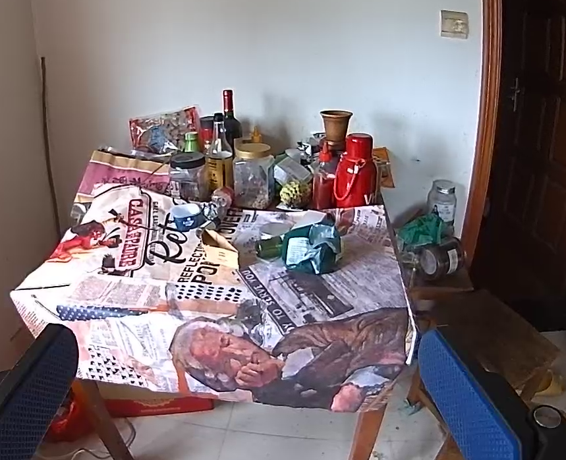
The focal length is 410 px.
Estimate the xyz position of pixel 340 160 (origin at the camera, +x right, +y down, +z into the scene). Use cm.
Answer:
(14.2, -17.0, 98.4)

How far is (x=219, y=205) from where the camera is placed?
98.1 cm

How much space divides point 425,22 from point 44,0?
1304mm

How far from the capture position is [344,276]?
773mm

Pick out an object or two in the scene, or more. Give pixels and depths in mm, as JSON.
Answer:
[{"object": "printed tablecloth", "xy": [152, 301], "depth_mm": 703}, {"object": "red flask", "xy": [356, 174], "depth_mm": 938}, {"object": "green bottle", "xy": [272, 248], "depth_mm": 824}, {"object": "crumpled green wrapper", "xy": [313, 248], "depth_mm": 772}, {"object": "small blue cup", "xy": [185, 215], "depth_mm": 953}, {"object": "torn yellow carton", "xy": [218, 250], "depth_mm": 828}]

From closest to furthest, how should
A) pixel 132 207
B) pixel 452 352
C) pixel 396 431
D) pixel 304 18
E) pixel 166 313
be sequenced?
pixel 452 352, pixel 166 313, pixel 132 207, pixel 304 18, pixel 396 431

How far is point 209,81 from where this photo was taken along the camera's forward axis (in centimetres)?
122.0

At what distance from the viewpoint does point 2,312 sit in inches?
44.00

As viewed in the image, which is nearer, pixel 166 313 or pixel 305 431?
pixel 166 313

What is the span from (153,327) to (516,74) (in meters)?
2.251

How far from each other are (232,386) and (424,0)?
1153 mm

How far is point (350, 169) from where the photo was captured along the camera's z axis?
37.43 inches

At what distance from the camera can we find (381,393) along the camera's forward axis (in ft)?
2.248

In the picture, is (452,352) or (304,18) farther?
(304,18)

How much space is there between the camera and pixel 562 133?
1634mm

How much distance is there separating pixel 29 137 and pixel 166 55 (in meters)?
0.588

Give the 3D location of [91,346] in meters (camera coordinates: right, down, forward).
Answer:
(-0.374, 0.236, 0.718)

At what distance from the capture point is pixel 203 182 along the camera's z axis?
1.036 metres
